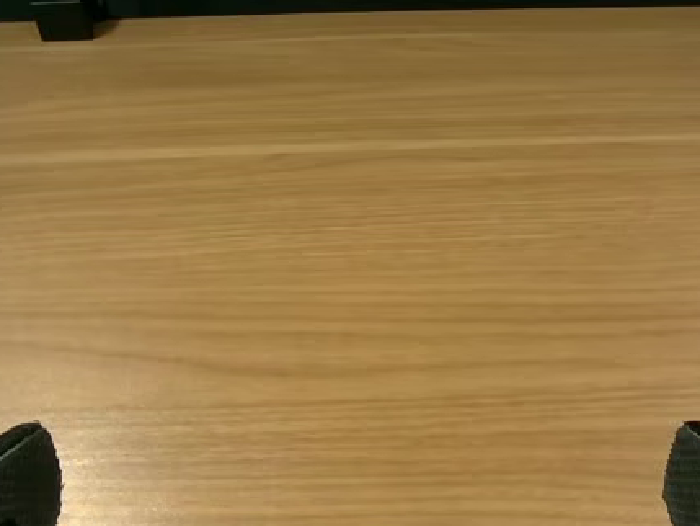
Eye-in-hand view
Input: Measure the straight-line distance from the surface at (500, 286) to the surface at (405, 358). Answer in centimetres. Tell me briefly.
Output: Approximately 6.6 centimetres.
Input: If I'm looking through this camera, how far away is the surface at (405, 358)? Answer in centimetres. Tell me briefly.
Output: Around 28.2 centimetres.
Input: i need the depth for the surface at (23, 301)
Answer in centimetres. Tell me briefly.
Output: Around 31.2 centimetres.
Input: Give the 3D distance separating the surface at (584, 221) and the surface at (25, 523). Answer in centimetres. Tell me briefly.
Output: 31.9 centimetres
